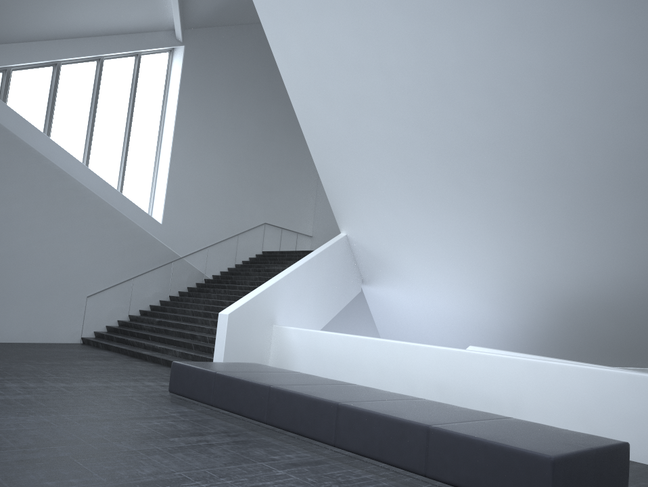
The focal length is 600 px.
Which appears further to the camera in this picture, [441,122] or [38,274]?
[38,274]

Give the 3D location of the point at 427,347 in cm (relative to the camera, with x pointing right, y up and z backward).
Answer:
(173, -174, -1005)

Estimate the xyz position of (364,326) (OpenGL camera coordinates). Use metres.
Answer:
(1.57, -3.19, -23.02)

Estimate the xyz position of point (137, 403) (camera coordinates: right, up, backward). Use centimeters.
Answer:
(-254, -218, -822)

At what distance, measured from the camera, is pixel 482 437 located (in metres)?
4.95

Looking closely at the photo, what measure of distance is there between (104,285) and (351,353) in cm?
890

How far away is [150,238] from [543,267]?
38.7 ft

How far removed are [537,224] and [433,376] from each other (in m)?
3.44

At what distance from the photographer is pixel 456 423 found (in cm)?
553

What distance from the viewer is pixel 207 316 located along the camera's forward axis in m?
16.0

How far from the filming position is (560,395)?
8248mm

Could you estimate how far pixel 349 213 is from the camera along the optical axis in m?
15.9

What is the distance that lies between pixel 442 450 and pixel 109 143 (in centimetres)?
1542

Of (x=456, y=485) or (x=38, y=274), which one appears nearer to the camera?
(x=456, y=485)

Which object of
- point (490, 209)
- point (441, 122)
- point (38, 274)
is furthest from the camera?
point (38, 274)

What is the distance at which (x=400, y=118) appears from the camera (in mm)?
11553

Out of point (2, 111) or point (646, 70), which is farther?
point (2, 111)

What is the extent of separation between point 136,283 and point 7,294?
13.0 feet

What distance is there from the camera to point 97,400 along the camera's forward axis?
8.14 meters

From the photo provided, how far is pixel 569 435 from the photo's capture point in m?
5.49

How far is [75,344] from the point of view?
16.0m

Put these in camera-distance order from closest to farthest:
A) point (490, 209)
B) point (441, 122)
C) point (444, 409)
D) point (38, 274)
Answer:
point (444, 409) → point (441, 122) → point (490, 209) → point (38, 274)

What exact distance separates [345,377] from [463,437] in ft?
21.2
